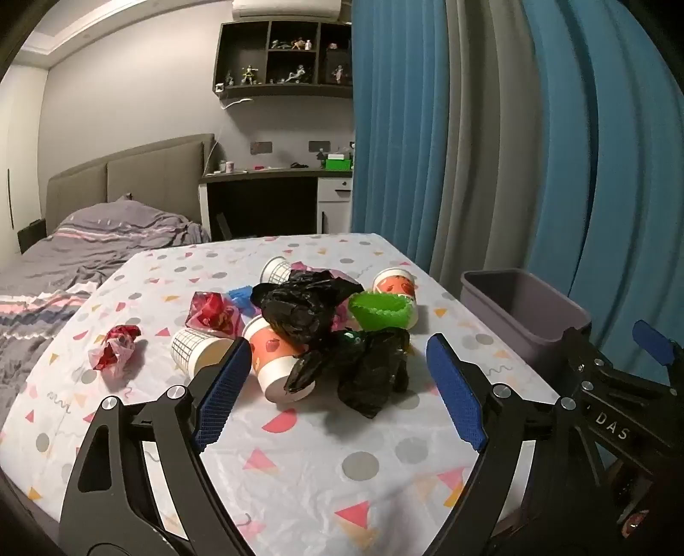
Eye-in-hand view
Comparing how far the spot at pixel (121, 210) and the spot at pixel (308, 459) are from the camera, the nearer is the spot at pixel (308, 459).
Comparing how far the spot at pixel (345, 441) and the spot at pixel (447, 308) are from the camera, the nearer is the spot at pixel (345, 441).
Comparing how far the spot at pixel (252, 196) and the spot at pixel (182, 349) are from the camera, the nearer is the spot at pixel (182, 349).
